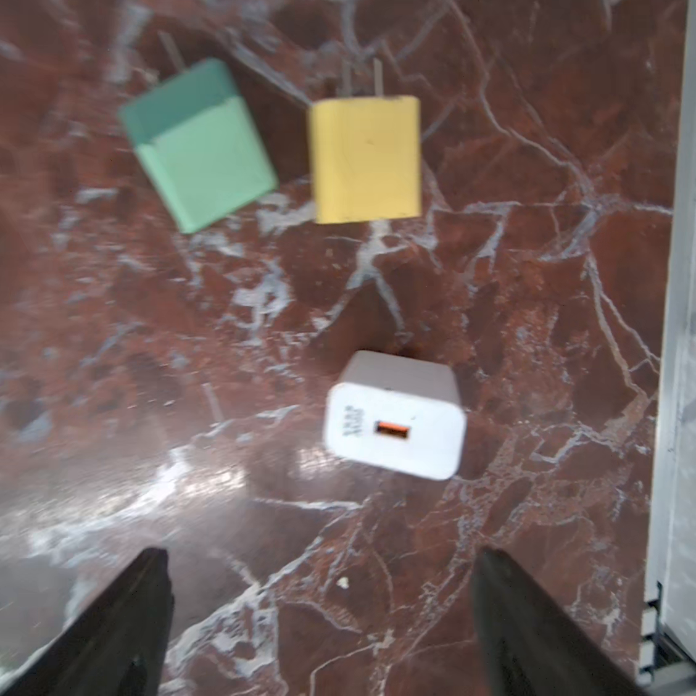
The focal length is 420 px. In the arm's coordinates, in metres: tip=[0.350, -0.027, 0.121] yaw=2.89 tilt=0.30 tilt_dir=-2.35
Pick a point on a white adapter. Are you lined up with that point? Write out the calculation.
White adapter: pixel (393, 406)
Going straight down, the gripper lands at: (288, 387)
Error right in the picture: about 0.036 m
Error up in the picture: about 0.010 m (as if seen from straight overhead; perspective puts the point's pixel below the landing spot)
Picture right, in the arm's axes = (cos(yaw), sin(yaw)) = (cos(2.89), sin(2.89)) = (-0.969, 0.249)
Picture up, in the arm's axes = (-sin(yaw), cos(yaw)) = (-0.249, -0.969)
Move = error right * picture right + error up * picture up = 0.036 * (-0.969, 0.249) + 0.010 * (-0.249, -0.969) = (-0.037, -0.001) m
Goal = tip + move = (0.350, -0.027) + (-0.037, -0.001) = (0.313, -0.028) m
Distance to move = sqrt((-0.037)^2 + (-0.001)^2) = 0.037 m
Lined up (within 0.02 m)? 0.037 >= 0.02, so no
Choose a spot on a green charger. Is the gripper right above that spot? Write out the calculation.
Green charger: pixel (188, 123)
Going straight down, the gripper lands at: (288, 387)
Error right in the picture: about -0.037 m
Error up in the picture: about 0.104 m
Picture right, in the arm's axes = (cos(yaw), sin(yaw)) = (cos(2.89), sin(2.89)) = (-0.969, 0.249)
Picture up, in the arm's axes = (-sin(yaw), cos(yaw)) = (-0.249, -0.969)
Move = error right * picture right + error up * picture up = -0.037 * (-0.969, 0.249) + 0.104 * (-0.249, -0.969) = (0.010, -0.110) m
Goal = tip + move = (0.350, -0.027) + (0.010, -0.110) = (0.360, -0.137) m
Distance to move = sqrt(0.010^2 + (-0.110)^2) = 0.110 m
Lined up (within 0.02 m)? 0.110 >= 0.02, so no
